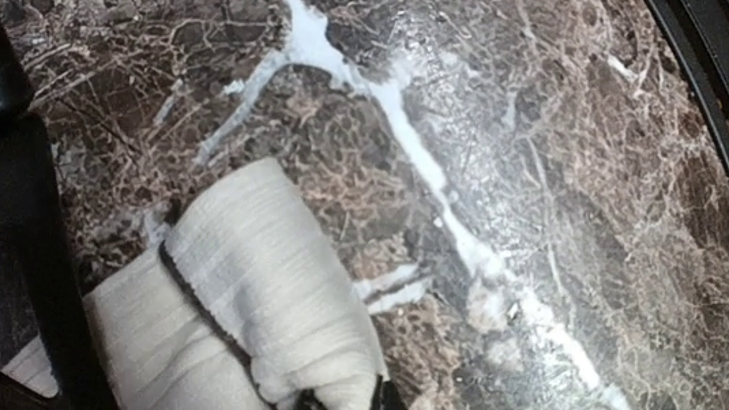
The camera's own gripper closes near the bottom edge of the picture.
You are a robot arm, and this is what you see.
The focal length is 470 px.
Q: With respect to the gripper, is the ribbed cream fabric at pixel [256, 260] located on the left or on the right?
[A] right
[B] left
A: [B] left
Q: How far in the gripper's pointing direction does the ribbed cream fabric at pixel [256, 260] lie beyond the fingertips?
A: 0.6 inches
